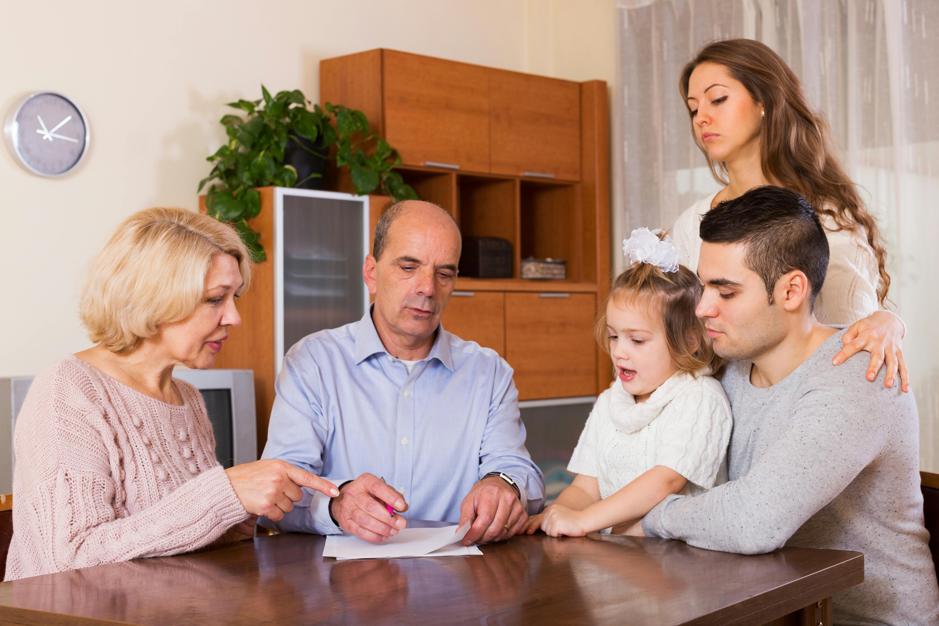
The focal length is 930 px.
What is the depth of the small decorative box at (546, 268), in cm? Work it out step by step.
Edges: (520, 267), (566, 268)
Physical size ≈ 22.0 cm
Size in pixels = √((566 - 520)² + (268 - 267)²) = 46 px
Depth = focal length × physical size / size in pixels = 930 × 22.0 / 46 = 444.8 cm
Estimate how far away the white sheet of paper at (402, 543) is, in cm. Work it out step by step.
Edges: (323, 550), (475, 544)
Physical size ≈ 25.5 cm
Size in pixels = √((475 - 323)² + (550 - 544)²) = 152 px
Depth = focal length × physical size / size in pixels = 930 × 25.5 / 152 = 156.0 cm
